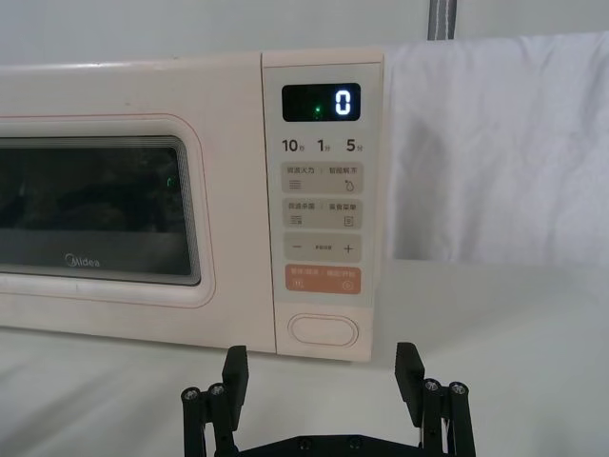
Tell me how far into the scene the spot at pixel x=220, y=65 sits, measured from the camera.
~25.6 cm
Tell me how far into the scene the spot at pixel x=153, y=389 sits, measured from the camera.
~30.1 cm
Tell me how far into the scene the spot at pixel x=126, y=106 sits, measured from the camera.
~27.6 cm
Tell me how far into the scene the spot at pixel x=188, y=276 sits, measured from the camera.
~32.2 cm
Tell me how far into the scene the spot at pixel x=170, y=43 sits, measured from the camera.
~77.9 cm
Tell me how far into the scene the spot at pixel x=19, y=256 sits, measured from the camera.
~34.7 cm
